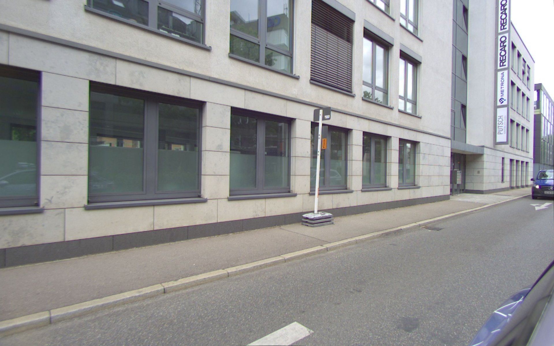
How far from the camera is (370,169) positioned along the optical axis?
35.0 ft

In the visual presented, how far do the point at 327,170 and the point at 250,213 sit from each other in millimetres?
3285

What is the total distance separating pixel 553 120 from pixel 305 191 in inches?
2241

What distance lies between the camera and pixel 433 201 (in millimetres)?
13791

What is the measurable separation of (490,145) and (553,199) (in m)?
5.12

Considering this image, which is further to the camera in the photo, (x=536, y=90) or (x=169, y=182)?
(x=536, y=90)

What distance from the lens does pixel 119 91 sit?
204 inches

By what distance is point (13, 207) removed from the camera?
4.18 m

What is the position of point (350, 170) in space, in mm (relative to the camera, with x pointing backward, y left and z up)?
(-9674, -2591, -15)

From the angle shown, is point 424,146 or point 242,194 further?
point 424,146

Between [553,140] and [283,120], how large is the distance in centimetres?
5678

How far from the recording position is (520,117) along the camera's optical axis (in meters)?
27.6

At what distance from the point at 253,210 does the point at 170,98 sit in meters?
3.02

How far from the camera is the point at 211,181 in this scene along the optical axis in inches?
241

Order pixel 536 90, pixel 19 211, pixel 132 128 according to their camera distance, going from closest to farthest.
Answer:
1. pixel 19 211
2. pixel 132 128
3. pixel 536 90

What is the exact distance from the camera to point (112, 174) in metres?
5.12

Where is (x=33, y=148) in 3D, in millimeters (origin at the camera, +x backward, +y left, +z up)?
(-4377, 3673, 317)

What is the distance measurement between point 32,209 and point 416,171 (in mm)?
13555

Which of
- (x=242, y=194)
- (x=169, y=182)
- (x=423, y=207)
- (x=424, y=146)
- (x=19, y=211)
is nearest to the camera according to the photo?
(x=19, y=211)

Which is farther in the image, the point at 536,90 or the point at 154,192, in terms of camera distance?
the point at 536,90

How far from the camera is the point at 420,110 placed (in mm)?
13191

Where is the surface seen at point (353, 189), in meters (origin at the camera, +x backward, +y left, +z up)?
(-9.50, -2.66, -0.64)

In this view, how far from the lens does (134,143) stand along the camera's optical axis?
5.34m
